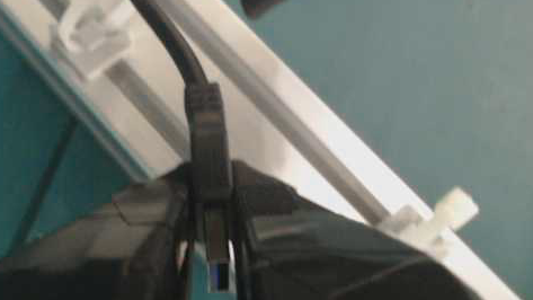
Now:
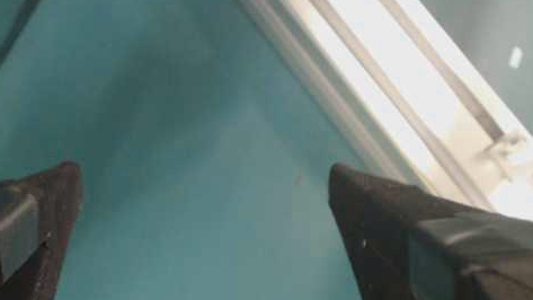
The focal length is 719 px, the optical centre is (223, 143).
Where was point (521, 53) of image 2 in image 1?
out of view
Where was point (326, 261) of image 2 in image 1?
out of view
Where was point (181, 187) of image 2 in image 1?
out of view
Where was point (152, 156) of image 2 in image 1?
out of view
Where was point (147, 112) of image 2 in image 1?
out of view
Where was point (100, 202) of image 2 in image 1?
out of view
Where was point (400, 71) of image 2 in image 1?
out of view
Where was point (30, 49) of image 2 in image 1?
out of view
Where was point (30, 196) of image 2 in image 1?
on the gripper
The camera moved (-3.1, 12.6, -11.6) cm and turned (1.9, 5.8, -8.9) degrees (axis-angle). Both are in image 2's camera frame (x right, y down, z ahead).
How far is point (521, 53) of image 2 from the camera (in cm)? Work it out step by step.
Match in image 1: out of view, so can't triangulate
Depth ≈ 37.1 cm
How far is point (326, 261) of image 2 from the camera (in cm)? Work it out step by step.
Match in image 1: out of view, so can't triangulate
Depth ≈ 30.2 cm
